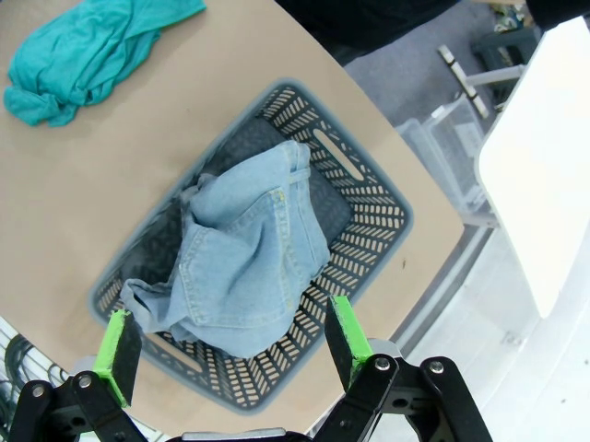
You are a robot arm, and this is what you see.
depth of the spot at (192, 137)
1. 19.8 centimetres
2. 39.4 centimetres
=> 2. 39.4 centimetres
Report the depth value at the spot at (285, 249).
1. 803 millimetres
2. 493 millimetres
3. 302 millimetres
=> 3. 302 millimetres
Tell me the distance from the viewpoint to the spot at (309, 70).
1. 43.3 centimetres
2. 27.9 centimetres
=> 1. 43.3 centimetres
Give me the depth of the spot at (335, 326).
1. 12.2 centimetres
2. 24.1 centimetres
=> 1. 12.2 centimetres
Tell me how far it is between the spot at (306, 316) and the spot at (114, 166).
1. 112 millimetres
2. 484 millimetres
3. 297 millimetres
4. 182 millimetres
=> 3. 297 millimetres
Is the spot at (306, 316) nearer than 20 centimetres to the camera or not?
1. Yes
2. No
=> 2. No
